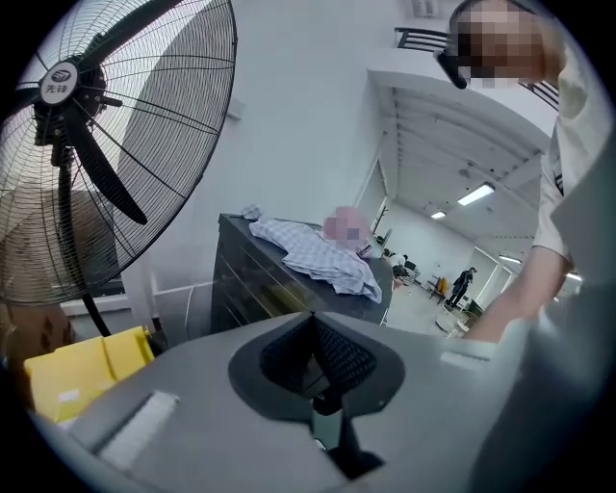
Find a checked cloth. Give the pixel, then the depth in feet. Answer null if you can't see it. (313, 251), 1.1 feet
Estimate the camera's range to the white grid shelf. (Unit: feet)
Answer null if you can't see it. null
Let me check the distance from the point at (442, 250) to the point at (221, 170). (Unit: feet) 19.6 feet
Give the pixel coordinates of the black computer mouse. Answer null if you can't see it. null
